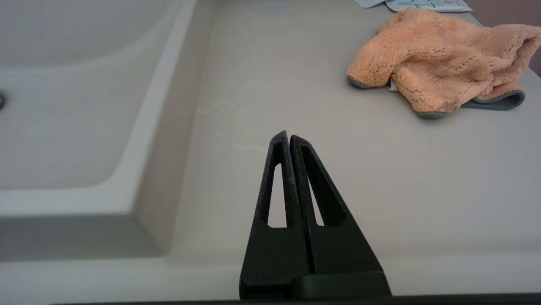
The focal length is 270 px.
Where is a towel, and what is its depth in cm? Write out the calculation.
Location: (439, 63)
Opposite edges: (357, 54), (517, 78)
Apparent size = √((517 - 357)² + (78 - 54)²) = 162 px
Real size ≈ 15.2 cm
Depth = focal length · real size / apparent size = 270 · 15.2 / 162 = 25.3 cm
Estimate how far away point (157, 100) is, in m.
0.186
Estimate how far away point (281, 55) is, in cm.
30.9
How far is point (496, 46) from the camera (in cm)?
25.6
